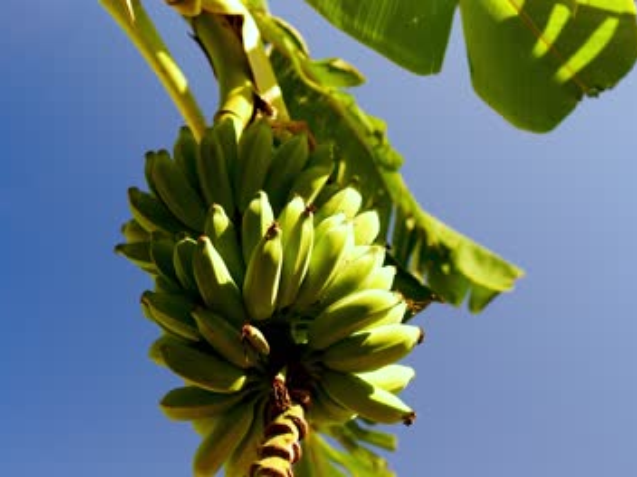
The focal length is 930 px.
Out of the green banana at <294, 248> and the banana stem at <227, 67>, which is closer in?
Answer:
green banana
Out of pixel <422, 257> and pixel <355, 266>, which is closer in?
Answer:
pixel <355, 266>
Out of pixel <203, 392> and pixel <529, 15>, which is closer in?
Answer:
pixel <203, 392>
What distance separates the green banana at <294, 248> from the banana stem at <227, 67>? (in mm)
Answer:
360
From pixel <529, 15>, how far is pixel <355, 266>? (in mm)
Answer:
553
